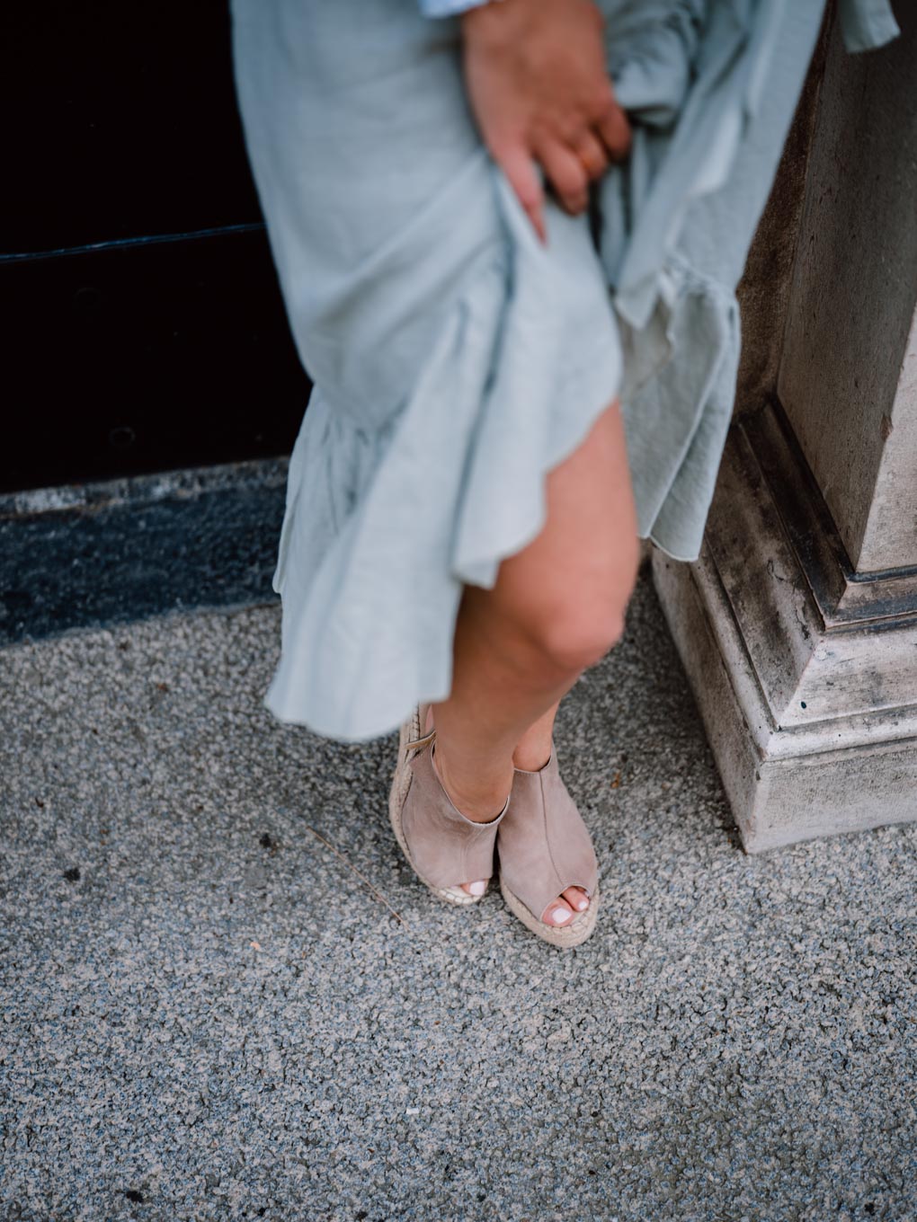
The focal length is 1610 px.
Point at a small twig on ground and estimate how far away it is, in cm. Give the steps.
Location: (356, 872)
Endpoints: (307, 824), (404, 922)
Apparent size = √((404 - 307)² + (922 - 824)²) = 138 px
Physical size ≈ 11.9 cm
Distance from the camera = focal length · physical size / apparent size = 1610 · 11.9 / 138 = 138.8 cm
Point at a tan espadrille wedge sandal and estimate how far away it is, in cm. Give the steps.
Location: (546, 853)
Endpoints: (553, 743), (560, 943)
Apparent size = √((560 - 553)² + (943 - 743)²) = 200 px
Physical size ≈ 17.1 cm
Distance from the camera = focal length · physical size / apparent size = 1610 · 17.1 / 200 = 137.7 cm
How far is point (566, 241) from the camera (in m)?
0.965
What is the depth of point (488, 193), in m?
0.942
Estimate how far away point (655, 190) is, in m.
0.954
